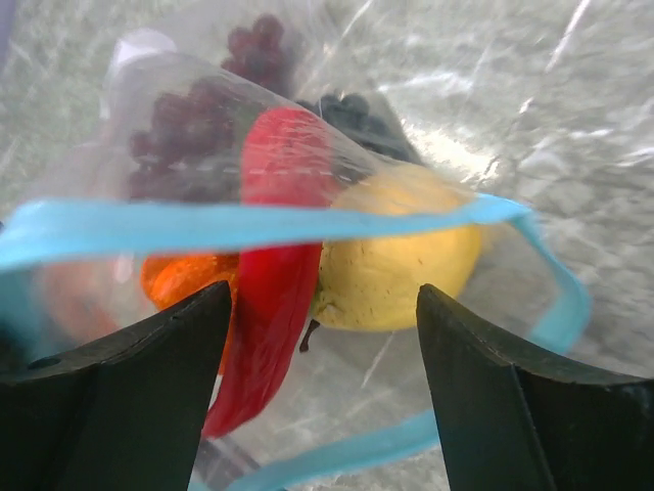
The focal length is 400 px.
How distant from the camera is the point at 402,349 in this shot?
261mm

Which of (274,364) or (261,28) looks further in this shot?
(261,28)

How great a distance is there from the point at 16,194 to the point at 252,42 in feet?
1.07

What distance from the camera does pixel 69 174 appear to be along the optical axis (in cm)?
38.8

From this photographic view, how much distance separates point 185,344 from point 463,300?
0.594ft

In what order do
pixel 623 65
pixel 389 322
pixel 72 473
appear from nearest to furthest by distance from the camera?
pixel 72 473, pixel 389 322, pixel 623 65

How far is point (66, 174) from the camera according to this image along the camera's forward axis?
0.39m

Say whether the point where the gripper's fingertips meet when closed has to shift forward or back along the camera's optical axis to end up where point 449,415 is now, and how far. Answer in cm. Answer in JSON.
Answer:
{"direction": "back", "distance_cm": 4.1}

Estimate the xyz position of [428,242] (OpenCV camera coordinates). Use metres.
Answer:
(0.041, 0.000, 0.175)

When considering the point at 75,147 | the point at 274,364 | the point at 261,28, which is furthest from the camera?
the point at 75,147

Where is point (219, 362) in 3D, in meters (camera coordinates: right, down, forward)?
(-0.040, 0.041, 0.138)

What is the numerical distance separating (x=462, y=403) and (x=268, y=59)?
0.28 m

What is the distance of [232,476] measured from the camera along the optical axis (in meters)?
0.32

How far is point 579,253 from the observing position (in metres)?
0.22

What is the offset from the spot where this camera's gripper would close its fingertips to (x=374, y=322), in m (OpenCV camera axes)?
(0.024, 0.018, 0.036)

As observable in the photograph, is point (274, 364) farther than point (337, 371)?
No

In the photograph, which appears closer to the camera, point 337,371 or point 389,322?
point 389,322

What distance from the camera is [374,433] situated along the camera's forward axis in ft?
0.89

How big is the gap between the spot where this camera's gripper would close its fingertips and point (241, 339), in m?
0.04

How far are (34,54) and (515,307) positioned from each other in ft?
1.67

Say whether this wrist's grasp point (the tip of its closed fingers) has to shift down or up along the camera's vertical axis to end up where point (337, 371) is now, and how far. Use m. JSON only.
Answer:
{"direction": "down", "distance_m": 0.071}

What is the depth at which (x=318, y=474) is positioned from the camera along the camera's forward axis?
290 millimetres

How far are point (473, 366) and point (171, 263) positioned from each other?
0.502 ft

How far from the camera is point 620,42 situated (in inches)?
8.22

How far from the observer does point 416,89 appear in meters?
0.25

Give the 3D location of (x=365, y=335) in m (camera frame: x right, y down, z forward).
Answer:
(0.020, 0.062, 0.272)

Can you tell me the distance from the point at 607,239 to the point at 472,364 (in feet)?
0.57
